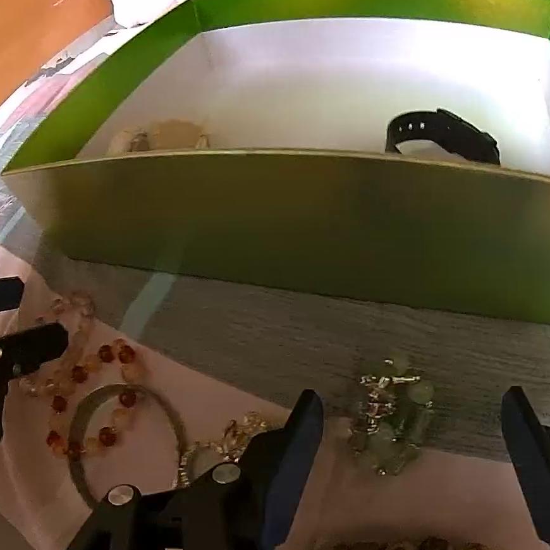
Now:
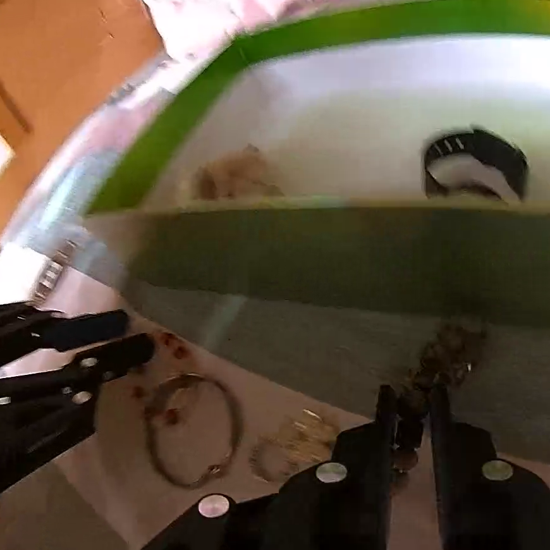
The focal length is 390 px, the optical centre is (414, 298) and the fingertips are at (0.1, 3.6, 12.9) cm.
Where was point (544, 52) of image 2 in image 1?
[514, 47]
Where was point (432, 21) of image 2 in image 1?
[400, 3]
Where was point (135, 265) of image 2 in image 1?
[55, 234]
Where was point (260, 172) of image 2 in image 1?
[205, 138]
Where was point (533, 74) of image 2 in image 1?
[501, 70]
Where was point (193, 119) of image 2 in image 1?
[134, 83]
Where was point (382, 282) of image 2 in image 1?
[337, 261]
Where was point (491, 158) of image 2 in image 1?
[460, 146]
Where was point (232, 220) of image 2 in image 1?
[169, 173]
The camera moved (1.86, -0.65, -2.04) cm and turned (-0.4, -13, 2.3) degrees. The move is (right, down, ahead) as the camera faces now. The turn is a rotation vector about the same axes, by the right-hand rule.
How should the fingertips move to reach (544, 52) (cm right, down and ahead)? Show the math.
In image 1: (514, 47)
Lens distortion: too large to triangulate
Estimated depth ≈ 21.9 cm
Right of the camera ≈ 9.0 cm
Down from the camera ≈ -17.0 cm
Offset = (right, down, depth) - fingertips = (9.0, -17.0, 21.9) - (0.1, 3.6, 12.9) = (8.9, -20.6, 9.0) cm
Would the fingertips close on that exact spot? no
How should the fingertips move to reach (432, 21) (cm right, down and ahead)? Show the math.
In image 1: (400, 3)
Lens distortion: too large to triangulate
Estimated depth ≈ 21.8 cm
Right of the camera ≈ 1.3 cm
Down from the camera ≈ -19.0 cm
Offset = (right, down, depth) - fingertips = (1.3, -19.0, 21.8) - (0.1, 3.6, 12.9) = (1.2, -22.6, 8.9) cm
Would the fingertips close on that exact spot? no
